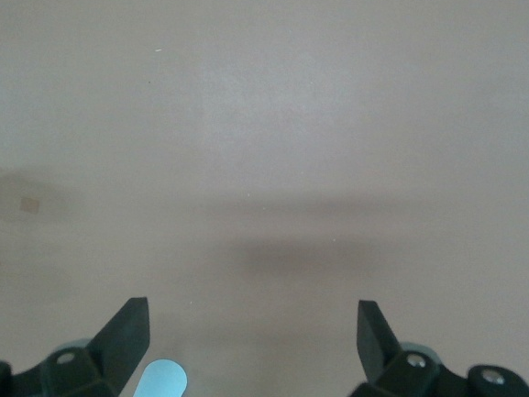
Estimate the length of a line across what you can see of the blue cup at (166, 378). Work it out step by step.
True size ≈ 7.4 cm
Edge pixels: (140, 378), (187, 378)
Size in the image = 187 - 140 = 47 px
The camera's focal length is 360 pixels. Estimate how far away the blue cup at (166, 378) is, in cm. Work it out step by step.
Distance from the camera = focal length × true size / size in the image = 360 × 7.4 / 47 = 56.7 cm
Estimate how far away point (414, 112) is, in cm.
54.6
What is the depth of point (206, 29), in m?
0.537
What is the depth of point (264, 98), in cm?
54.7
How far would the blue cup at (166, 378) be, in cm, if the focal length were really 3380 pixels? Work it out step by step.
Distance from the camera = focal length × true size / size in the image = 3380 × 7.4 / 47 = 532.2 cm
